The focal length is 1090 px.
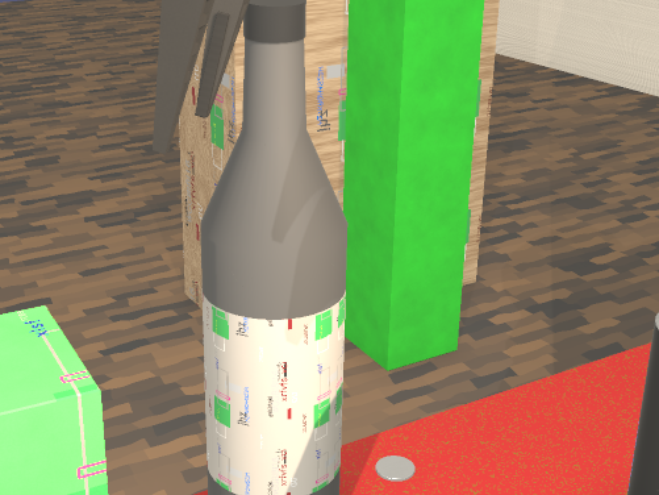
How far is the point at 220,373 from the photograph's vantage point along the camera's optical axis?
0.570m

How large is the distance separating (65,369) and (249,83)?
0.523 feet

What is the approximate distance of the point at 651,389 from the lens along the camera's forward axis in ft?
1.967

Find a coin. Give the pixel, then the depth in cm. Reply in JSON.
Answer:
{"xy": [395, 468], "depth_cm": 68.3}

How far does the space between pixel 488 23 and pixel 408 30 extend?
0.403 metres

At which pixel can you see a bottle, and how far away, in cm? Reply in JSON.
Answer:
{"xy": [274, 308], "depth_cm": 54.2}

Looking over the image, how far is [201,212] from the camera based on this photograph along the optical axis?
206.8 centimetres

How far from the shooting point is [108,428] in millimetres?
1788

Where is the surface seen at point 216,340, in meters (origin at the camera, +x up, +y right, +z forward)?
(-0.048, -0.058, 0.564)

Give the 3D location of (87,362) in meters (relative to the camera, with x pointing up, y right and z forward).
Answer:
(-0.208, -0.438, 1.977)

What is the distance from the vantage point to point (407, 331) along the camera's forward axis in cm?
195.6

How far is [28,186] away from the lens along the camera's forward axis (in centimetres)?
276.1

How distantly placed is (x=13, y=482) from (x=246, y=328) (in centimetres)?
14.0

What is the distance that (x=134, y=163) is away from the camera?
292.6 cm

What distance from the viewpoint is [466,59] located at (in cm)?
179.9
